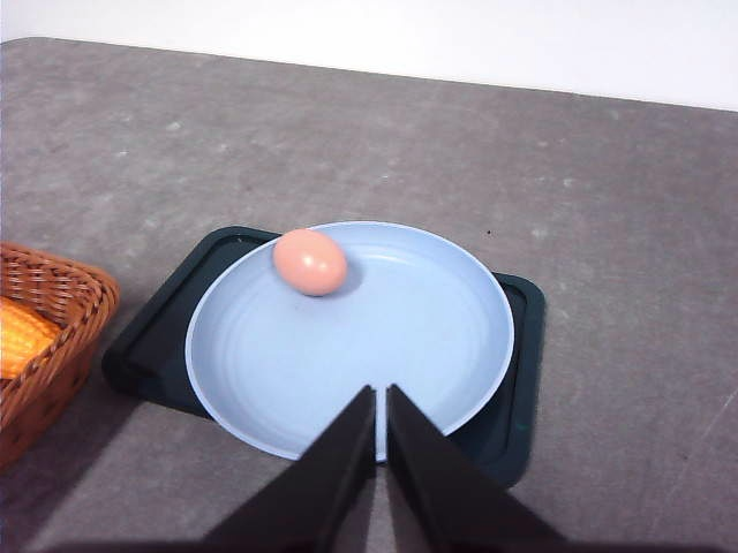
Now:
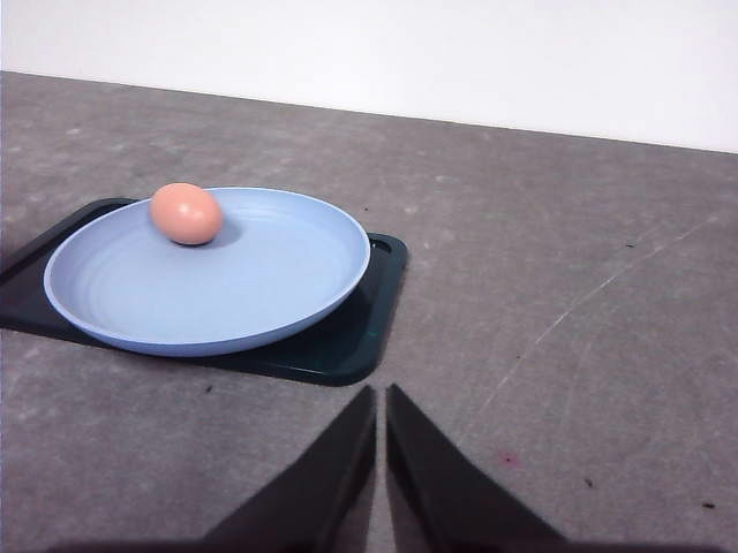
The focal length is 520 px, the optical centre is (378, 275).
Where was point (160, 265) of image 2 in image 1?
[289, 322]
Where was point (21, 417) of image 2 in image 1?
[183, 520]
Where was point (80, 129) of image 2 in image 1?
[179, 123]
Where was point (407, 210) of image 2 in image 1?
[535, 233]
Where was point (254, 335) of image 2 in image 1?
hidden
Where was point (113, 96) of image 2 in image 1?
[205, 72]
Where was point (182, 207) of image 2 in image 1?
[307, 259]
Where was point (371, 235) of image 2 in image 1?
[503, 279]
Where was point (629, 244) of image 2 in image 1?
out of view
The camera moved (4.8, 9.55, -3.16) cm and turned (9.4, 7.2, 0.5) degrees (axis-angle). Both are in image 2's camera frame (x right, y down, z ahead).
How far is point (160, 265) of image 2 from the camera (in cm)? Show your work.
Same point in image 1: (289, 322)
Lens distortion: small
Corrected for the turn = (289, 322) rotated by (-9.4, -7.2, -0.5) degrees = (217, 414)
Shift in y = 414 - 265 = 149 px
Pixels from centre = 414 - 275 = 139 px
Depth = (focal length * move down - pixels from centre * move ahead) / shift = (520 * 9.55 - 139 * (-3.16)) / 149 = (4966 - (-439.24)) / 149 = 5405.24 / 149 = 36.3 cm
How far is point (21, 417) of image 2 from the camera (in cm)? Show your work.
Same point in image 1: (183, 520)
Lens distortion: small
Corrected for the turn = (183, 520) rotated by (-9.4, -7.2, -0.5) degrees = (82, 657)
Shift in y = 657 - 417 = 240 px
Pixels from centre = 657 - 275 = 382 px
Depth = (focal length * move down - pixels from centre * move ahead) / shift = (520 * 9.55 - 382 * (-3.16)) / 240 = (4966 - (-1207.12)) / 240 = 6173.12 / 240 = 25.7 cm
